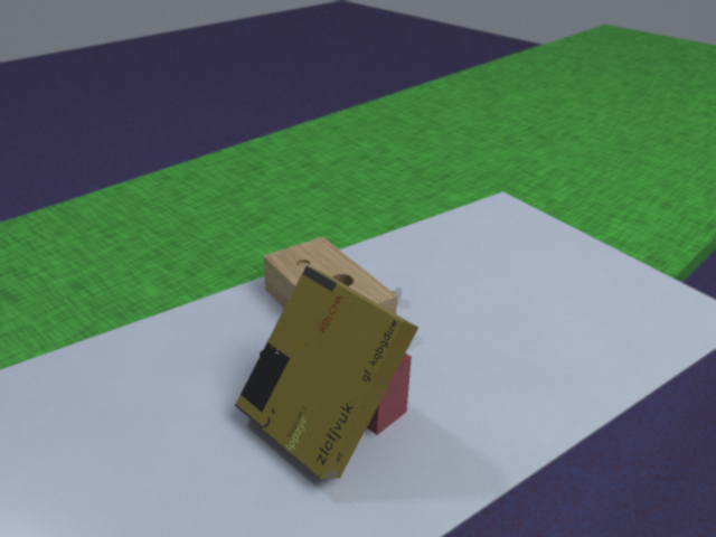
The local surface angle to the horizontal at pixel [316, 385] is 51°.
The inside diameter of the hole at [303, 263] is 13 millimeters.
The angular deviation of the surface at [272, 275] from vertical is 0°.
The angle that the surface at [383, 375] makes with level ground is 89°.
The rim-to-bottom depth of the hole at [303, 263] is 3 millimeters.
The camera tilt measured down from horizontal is 33°.
